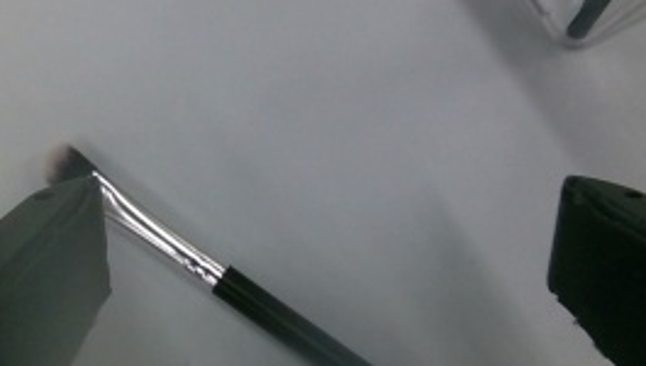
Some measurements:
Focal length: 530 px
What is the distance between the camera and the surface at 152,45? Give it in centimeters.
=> About 13.5 cm
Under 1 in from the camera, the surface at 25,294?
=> No
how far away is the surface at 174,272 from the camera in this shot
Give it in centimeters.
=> About 12.5 cm
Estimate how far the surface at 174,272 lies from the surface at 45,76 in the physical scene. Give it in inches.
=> About 2.4 in
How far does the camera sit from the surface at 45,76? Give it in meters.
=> About 0.131 m
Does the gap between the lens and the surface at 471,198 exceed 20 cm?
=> No
